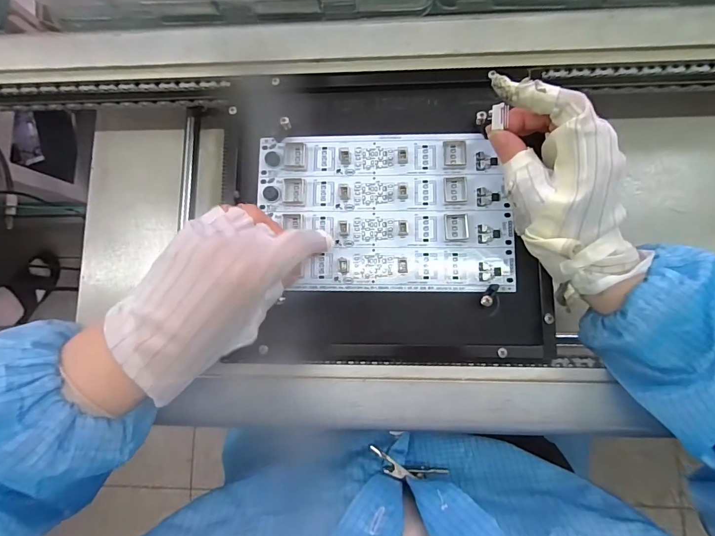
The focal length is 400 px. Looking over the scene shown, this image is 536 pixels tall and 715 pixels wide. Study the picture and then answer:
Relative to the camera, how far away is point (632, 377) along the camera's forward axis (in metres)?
0.272

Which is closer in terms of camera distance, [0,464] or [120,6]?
[0,464]

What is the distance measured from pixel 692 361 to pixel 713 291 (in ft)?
0.146

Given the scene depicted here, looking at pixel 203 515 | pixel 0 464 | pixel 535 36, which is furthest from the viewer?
pixel 535 36

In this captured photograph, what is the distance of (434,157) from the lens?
1.045ft

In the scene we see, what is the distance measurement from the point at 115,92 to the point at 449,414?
0.409 m

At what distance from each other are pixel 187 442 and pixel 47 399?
1.006 m

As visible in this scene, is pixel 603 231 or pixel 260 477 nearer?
pixel 603 231

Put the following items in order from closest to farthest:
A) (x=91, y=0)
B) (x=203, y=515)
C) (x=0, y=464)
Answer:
(x=0, y=464) → (x=203, y=515) → (x=91, y=0)

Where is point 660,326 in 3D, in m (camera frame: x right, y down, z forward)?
(0.185, 0.035, 0.236)

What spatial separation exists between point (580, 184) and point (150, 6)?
1.222ft

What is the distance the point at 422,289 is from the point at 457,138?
12.5 cm

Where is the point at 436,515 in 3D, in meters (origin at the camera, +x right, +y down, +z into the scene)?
(0.049, 0.151, 0.252)

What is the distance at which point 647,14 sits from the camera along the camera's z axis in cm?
29.2

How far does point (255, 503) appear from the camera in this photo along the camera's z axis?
0.908 feet

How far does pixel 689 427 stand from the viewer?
0.739 ft

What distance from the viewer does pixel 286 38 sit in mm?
338

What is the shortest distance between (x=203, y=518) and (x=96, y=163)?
1.342ft

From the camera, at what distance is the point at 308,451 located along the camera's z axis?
349 mm

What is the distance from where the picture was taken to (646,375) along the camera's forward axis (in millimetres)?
264

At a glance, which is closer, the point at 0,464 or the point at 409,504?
the point at 0,464

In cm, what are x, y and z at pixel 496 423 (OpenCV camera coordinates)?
(10.4, 11.4, 29.7)

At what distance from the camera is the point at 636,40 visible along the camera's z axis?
291mm
